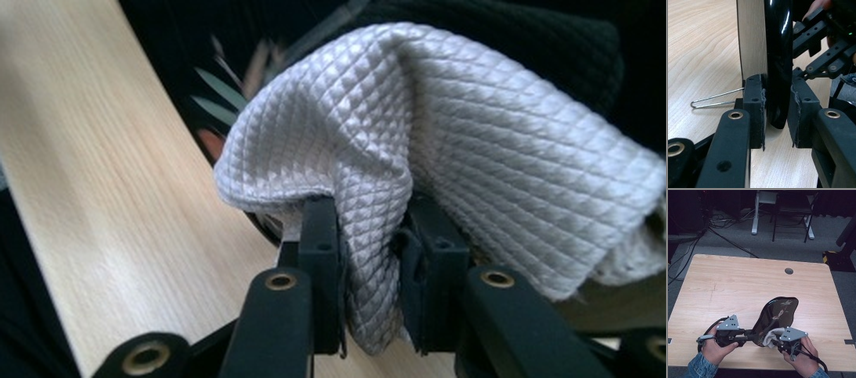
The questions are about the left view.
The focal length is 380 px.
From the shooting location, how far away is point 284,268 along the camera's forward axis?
0.071 m

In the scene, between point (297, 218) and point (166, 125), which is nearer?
point (297, 218)

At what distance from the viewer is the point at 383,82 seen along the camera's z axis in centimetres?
7.9

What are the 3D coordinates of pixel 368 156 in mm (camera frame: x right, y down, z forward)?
(8, -7, 83)

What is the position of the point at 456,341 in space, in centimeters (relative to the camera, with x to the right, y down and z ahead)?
(2.5, 3.1, 7.5)

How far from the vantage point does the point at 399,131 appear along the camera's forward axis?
0.280ft

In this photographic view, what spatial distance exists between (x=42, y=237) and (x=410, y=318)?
0.156 meters

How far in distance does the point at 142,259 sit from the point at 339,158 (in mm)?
109

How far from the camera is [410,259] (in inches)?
3.26

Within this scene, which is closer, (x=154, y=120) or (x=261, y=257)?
(x=261, y=257)

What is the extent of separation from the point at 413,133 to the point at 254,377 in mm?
62

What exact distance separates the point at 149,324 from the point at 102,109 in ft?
0.377

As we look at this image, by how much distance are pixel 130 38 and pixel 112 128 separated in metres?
0.067

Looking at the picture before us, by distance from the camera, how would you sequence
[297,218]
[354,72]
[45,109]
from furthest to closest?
[45,109]
[297,218]
[354,72]

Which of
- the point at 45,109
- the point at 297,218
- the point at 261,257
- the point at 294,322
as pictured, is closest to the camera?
the point at 294,322

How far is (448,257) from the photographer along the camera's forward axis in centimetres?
7.2

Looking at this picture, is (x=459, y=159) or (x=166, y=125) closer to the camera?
(x=459, y=159)

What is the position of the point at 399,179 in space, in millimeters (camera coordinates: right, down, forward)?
(15, -2, 87)

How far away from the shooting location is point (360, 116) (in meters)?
0.081

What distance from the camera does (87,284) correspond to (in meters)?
0.146

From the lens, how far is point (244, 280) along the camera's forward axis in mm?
152

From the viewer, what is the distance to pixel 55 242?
154 mm
